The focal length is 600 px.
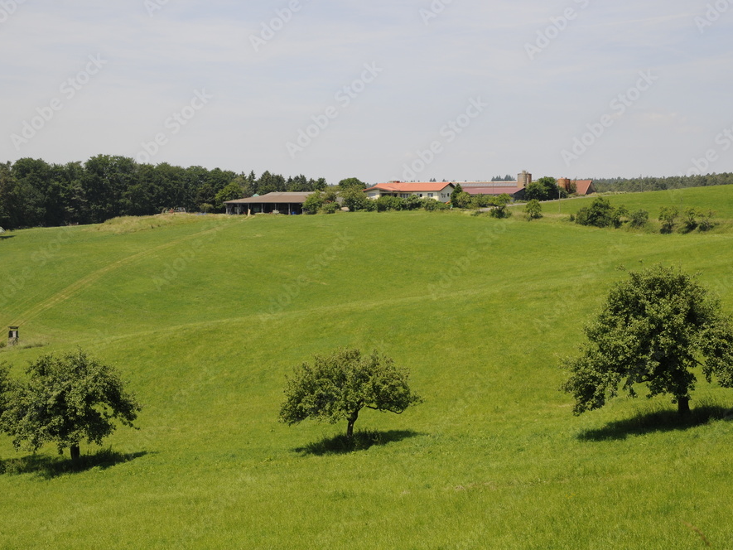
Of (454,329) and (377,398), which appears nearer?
(377,398)

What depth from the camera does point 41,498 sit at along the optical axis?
31947 millimetres

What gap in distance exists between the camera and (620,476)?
2221cm

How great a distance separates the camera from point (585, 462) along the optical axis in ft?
81.8

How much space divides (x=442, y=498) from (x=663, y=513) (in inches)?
314

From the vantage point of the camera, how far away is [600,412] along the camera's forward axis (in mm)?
34904

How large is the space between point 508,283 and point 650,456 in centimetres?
5267

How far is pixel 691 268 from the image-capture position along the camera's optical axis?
62.6 metres

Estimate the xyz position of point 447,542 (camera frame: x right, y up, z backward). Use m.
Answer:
(2.55, -8.39, -18.78)

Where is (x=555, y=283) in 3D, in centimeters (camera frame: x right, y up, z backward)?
(2065, -97, -6511)

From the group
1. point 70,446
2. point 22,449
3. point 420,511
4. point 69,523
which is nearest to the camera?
point 420,511

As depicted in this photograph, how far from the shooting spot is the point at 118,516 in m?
26.4

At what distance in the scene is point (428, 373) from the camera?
47.5 metres

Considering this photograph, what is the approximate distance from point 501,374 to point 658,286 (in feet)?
57.2

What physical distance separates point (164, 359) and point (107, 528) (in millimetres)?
34238

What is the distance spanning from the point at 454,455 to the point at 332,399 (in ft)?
27.1

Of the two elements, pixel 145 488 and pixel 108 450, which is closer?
pixel 145 488

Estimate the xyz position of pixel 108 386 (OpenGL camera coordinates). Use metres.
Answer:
(-16.09, -6.97, -37.96)

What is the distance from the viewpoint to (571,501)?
2031 cm

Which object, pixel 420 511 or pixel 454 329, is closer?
pixel 420 511

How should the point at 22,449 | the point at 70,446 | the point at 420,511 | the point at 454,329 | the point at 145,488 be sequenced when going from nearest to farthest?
the point at 420,511
the point at 145,488
the point at 70,446
the point at 22,449
the point at 454,329

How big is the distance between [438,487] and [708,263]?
170 feet

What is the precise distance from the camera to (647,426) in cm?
2961
